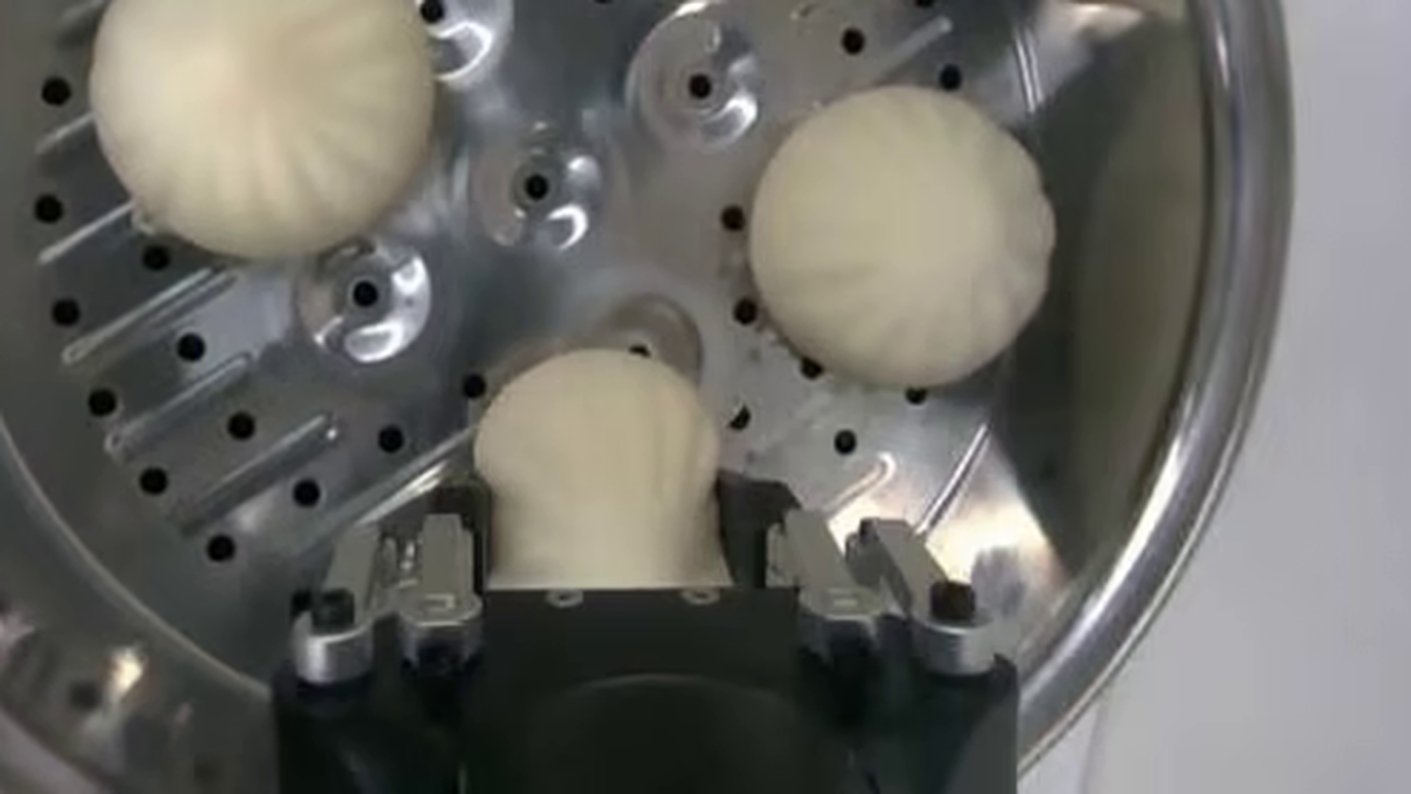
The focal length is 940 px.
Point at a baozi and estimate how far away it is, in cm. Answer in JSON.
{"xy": [601, 464], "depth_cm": 22.2}
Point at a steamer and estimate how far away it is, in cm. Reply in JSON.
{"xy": [218, 415], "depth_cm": 23.3}
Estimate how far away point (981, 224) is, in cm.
21.2
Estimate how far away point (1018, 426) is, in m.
0.237
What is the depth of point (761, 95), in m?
0.242
